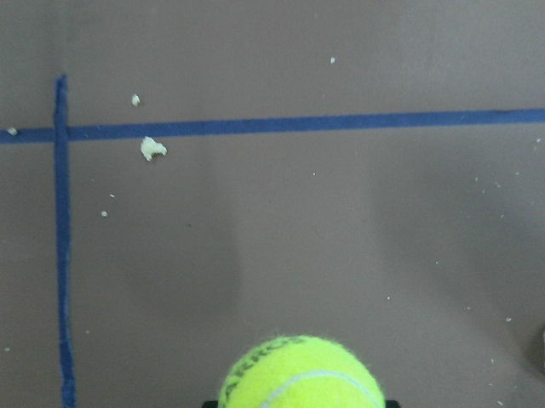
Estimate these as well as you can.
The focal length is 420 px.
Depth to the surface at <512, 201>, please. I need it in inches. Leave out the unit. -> 10.6
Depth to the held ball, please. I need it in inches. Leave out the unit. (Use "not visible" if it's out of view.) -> 6.0
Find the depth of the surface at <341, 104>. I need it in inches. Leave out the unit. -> 10.6
